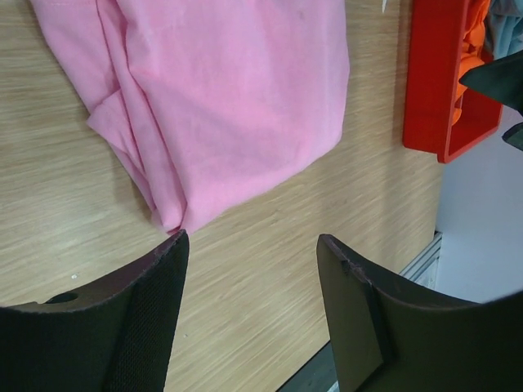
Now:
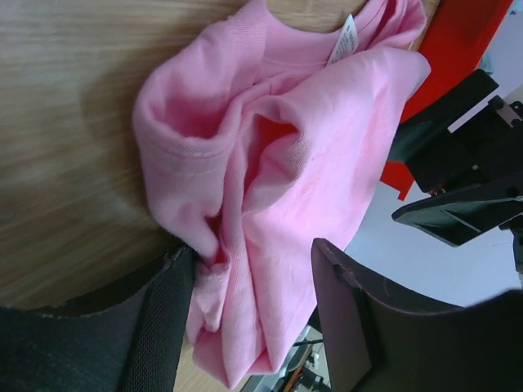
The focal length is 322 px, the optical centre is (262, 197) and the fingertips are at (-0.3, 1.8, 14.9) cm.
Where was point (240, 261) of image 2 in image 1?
[134, 102]
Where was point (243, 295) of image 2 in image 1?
[146, 130]
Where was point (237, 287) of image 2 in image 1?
[136, 122]
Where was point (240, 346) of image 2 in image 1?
[156, 179]
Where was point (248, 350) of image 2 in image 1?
[165, 187]
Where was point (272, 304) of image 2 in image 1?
[172, 139]
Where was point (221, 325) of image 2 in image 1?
[142, 162]
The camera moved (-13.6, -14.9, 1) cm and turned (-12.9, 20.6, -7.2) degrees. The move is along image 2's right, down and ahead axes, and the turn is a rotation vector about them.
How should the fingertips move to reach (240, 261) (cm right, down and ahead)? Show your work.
Same point in image 1: (134, 102)
Lens distortion: small
With the camera's turn undone = (134, 102) rotated by (12.9, -20.6, 7.2) degrees = (-35, -56)
Parallax in y = -56 - 261 = -317 px
Pixels from centre = -56 - 197 = -253 px
Depth = (focal length * move down - pixels from centre * move ahead) / parallax = (322 * (-14.9) - (-253) * 1) / (-317) = (-4797.8 - (-253)) / (-317) = -4544.8 / (-317) = 14.3 cm
Right of the camera = (x - centre x) * depth / focal length = (240 - 262) * 14.3 / 322 = -1.0 cm
Down from the camera = (y - centre y) * depth / focal length = (261 - 197) * 14.3 / 322 = 2.8 cm
Offset = (right, down, depth) - fingertips = (-1.0, 2.8, 14.3) - (-0.3, 1.8, 14.9) = (-0.7, 1.0, -0.6) cm
Between the fingers? yes
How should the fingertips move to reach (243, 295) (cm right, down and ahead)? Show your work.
Same point in image 1: (146, 130)
Lens distortion: small
With the camera's turn undone = (146, 130) rotated by (12.9, -20.6, 7.2) degrees = (-14, -8)
Parallax in y = -8 - 295 = -303 px
Pixels from centre = -8 - 197 = -205 px
Depth = (focal length * move down - pixels from centre * move ahead) / parallax = (322 * (-14.9) - (-205) * 1) / (-303) = (-4797.8 - (-205)) / (-303) = -4592.8 / (-303) = 15.2 cm
Right of the camera = (x - centre x) * depth / focal length = (243 - 262) * 15.2 / 322 = -0.9 cm
Down from the camera = (y - centre y) * depth / focal length = (295 - 197) * 15.2 / 322 = 4.6 cm
Offset = (right, down, depth) - fingertips = (-0.9, 4.6, 15.2) - (-0.3, 1.8, 14.9) = (-0.6, 2.8, 0.3) cm
Between the fingers? no
